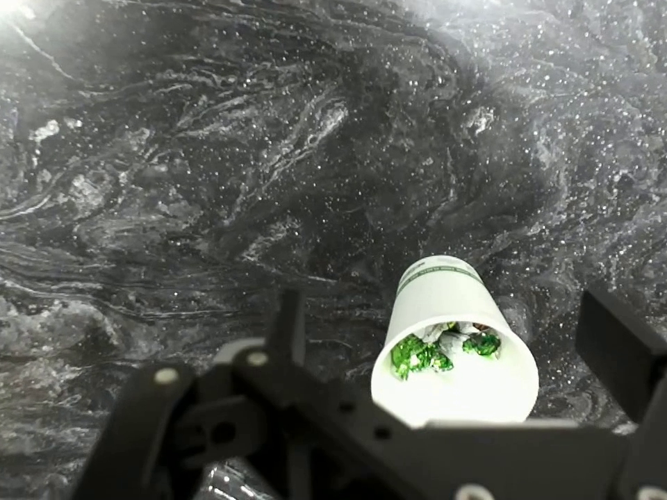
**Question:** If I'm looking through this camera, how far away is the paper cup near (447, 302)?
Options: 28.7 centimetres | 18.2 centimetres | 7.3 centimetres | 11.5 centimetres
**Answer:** 28.7 centimetres

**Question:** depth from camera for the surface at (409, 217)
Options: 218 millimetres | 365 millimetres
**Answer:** 365 millimetres

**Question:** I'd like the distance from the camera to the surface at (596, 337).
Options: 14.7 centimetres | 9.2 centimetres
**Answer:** 14.7 centimetres

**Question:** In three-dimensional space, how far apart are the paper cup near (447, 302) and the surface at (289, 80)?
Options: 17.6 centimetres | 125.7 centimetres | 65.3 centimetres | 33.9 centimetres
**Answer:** 17.6 centimetres

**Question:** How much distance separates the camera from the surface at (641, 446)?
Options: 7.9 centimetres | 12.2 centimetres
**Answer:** 7.9 centimetres

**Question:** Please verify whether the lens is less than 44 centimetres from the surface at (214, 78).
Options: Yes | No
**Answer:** Yes

